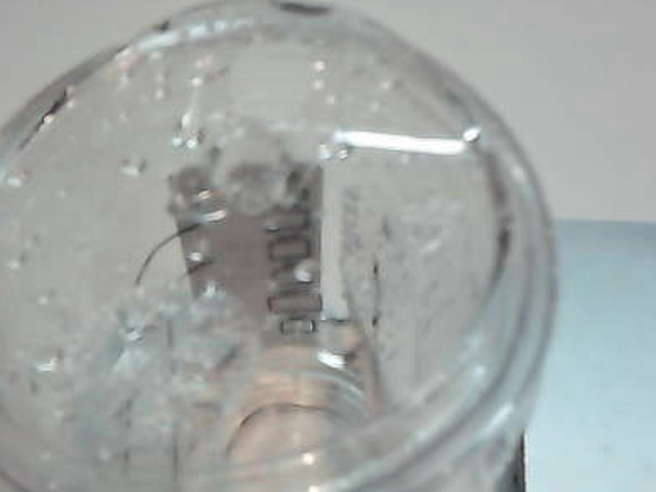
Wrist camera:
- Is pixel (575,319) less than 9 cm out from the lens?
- no
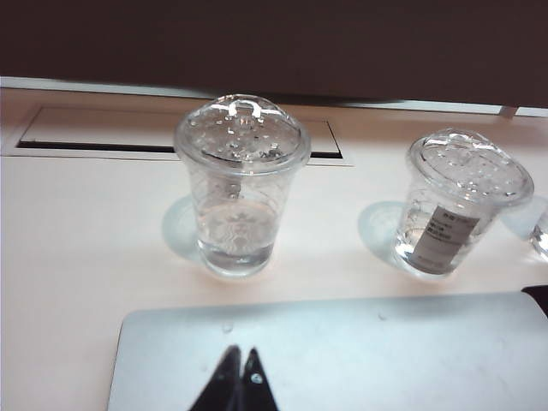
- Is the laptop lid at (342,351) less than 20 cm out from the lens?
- no
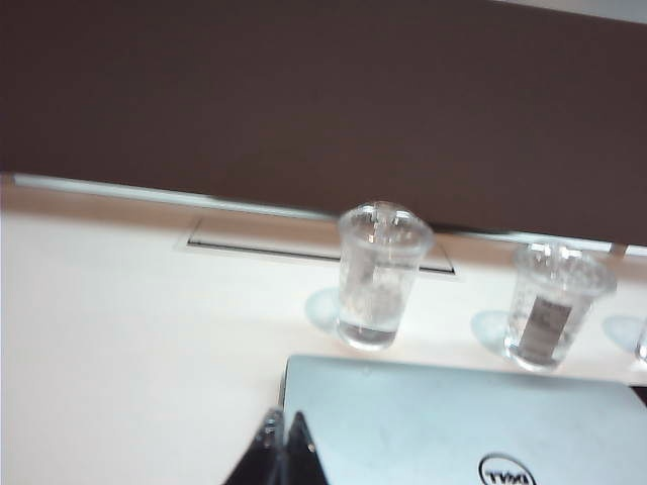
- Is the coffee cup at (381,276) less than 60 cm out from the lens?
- yes
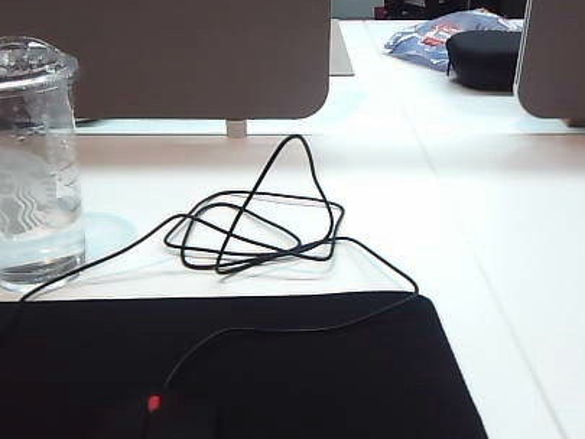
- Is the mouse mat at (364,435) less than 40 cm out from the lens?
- yes
